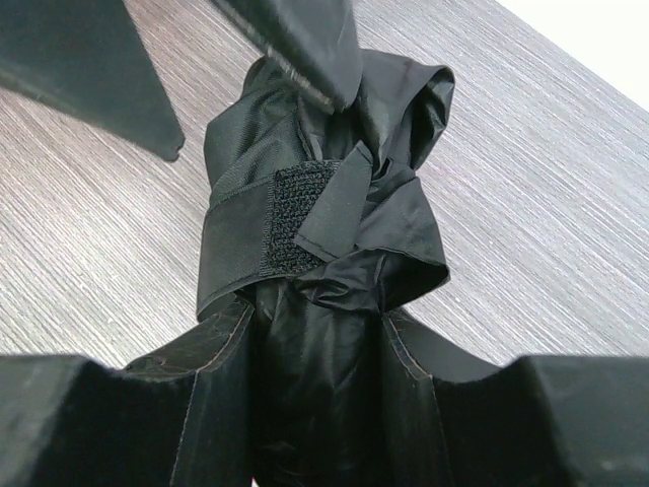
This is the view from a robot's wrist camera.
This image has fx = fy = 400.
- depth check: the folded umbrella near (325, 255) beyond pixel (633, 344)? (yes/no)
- no
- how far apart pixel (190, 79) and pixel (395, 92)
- Somewhere around 31.6 cm.
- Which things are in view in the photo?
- Black gripper fingers, a bundled black fabric item with a strap, a grey streaked surface
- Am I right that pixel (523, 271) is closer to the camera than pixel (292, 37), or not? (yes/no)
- no
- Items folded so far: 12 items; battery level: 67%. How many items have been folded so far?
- So far, 12 items have been folded.
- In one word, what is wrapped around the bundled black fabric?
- Strap
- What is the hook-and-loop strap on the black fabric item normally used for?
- Fastening things closed
